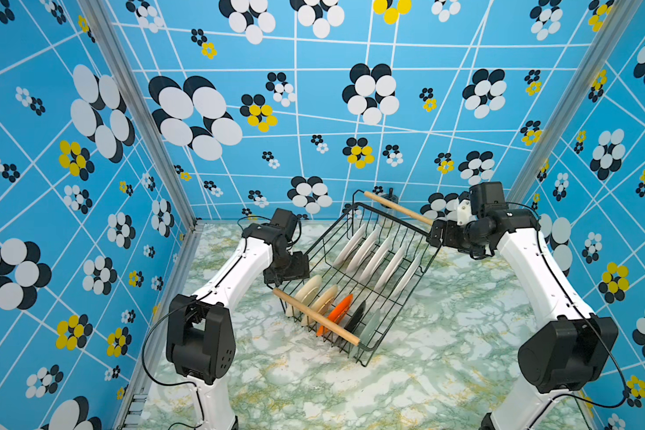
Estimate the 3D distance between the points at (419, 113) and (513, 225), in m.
0.511
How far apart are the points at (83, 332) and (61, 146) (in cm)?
40.6
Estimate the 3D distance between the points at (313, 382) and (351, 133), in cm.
73.7
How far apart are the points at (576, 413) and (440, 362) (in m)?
0.336
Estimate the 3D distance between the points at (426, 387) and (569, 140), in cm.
79.9
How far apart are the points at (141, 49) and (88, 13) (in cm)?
11.3
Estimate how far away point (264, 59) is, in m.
0.832
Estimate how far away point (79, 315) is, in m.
0.719
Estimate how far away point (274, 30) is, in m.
0.786
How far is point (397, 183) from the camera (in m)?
1.132
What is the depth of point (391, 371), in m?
0.877
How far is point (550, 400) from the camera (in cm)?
53.5
